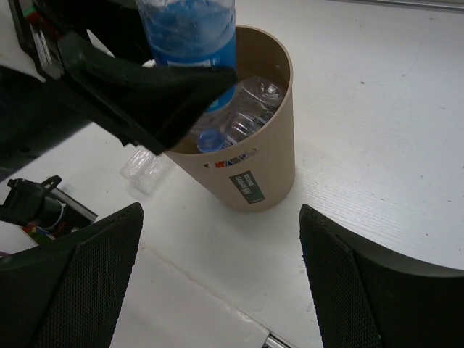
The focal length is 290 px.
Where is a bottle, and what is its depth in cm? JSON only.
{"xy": [191, 32], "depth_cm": 18.3}
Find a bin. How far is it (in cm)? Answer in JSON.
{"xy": [255, 184], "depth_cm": 38.6}
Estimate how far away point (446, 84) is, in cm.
50.8
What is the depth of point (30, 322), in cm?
6.9
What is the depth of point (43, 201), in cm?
55.6
